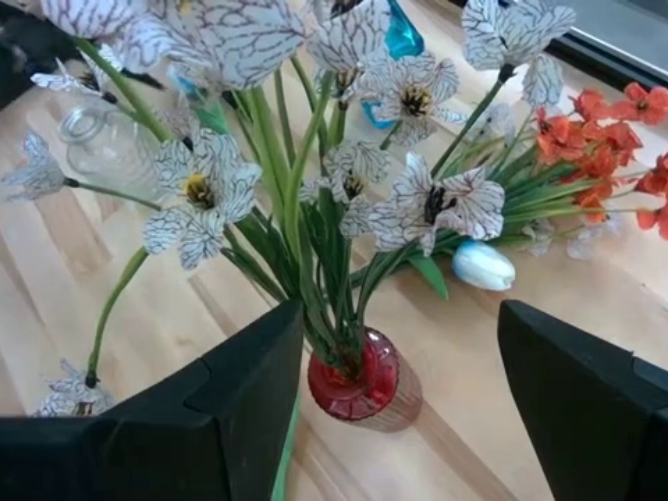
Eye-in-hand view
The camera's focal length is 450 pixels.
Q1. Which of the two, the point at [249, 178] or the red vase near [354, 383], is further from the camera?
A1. the red vase near [354, 383]

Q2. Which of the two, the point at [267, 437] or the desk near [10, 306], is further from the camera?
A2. the desk near [10, 306]

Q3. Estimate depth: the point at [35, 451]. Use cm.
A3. 3.6 centimeters

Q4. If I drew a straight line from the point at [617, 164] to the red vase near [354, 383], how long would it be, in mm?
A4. 229 millimeters

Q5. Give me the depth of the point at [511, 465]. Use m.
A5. 0.297 meters

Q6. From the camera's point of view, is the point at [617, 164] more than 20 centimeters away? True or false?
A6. true

